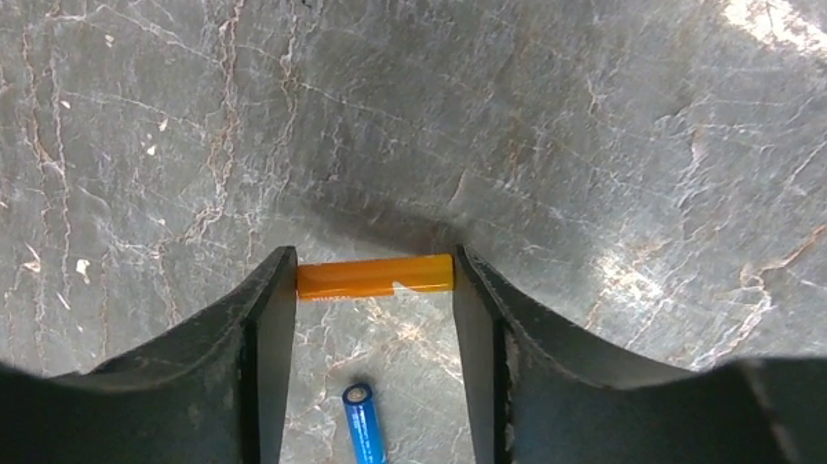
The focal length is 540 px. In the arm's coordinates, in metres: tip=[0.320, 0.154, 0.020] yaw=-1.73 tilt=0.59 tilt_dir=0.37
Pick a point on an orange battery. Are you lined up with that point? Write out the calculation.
Orange battery: pixel (421, 273)
Going straight down, the gripper lands at: (375, 263)
Gap right in the image ≈ 0.013 m
Gap up in the image ≈ 0.000 m
Image right, in the arm's axes = (cos(yaw), sin(yaw)) = (cos(-1.73), sin(-1.73)) = (-0.159, -0.987)
Image up, in the arm's axes = (-sin(yaw), cos(yaw)) = (0.987, -0.159)
Move = gap right × image right + gap up × image up = 0.013 × (-0.159, -0.987) + 0.000 × (0.987, -0.159) = (-0.002, -0.013) m
New position = tip + move = (0.320, 0.154) + (-0.002, -0.013) = (0.318, 0.141) m
Distance to move = √((-0.002)² + (-0.013)²) = 0.013 m
Lined up (within 0.02 m)? 0.013 < 0.02, so yes
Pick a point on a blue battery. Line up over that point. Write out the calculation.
Blue battery: pixel (368, 448)
Going straight down, the gripper lands at: (375, 263)
Gap right in the image ≈ -0.004 m
Gap up in the image ≈ -0.074 m
Image right, in the arm's axes = (cos(yaw), sin(yaw)) = (cos(-1.73), sin(-1.73)) = (-0.159, -0.987)
Image up, in the arm's axes = (-sin(yaw), cos(yaw)) = (0.987, -0.159)
Move = gap right × image right + gap up × image up = -0.004 × (-0.159, -0.987) + (-0.074) × (0.987, -0.159) = (-0.072, 0.016) m
New position = tip + move = (0.320, 0.154) + (-0.072, 0.016) = (0.248, 0.170) m
Distance to move = √((-0.072)² + 0.016²) = 0.074 m
Lined up before moving (within 0.02 m)? 0.074 ≥ 0.02, so no
